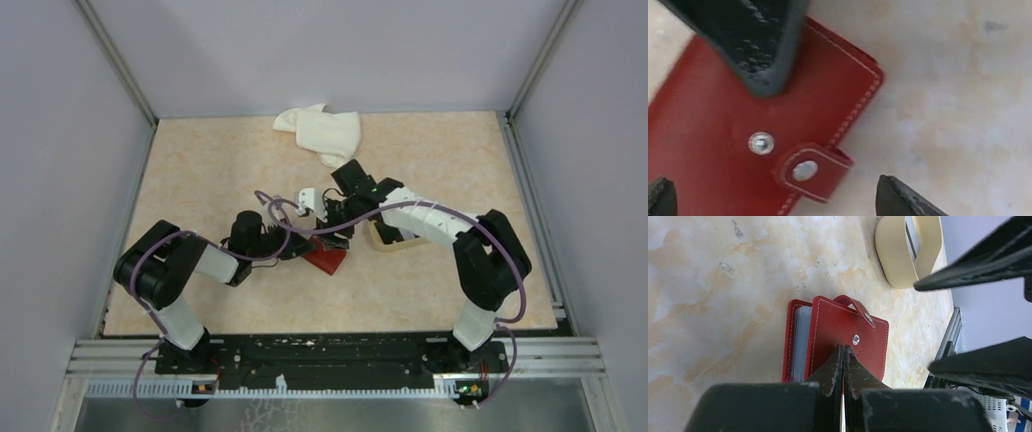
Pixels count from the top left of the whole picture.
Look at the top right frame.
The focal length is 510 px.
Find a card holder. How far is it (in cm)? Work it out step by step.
Pixel: (703, 149)
Edge pixels: (666, 77), (834, 190)
Apparent span = √((834 - 666)² + (190 - 77)²) = 202 px
Physical span ≈ 8.2 cm
Depth = focal length · physical span / apparent span = 510 · 8.2 / 202 = 20.7 cm
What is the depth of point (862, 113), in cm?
20.5
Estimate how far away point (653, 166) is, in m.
0.206
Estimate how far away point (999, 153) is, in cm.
23.2
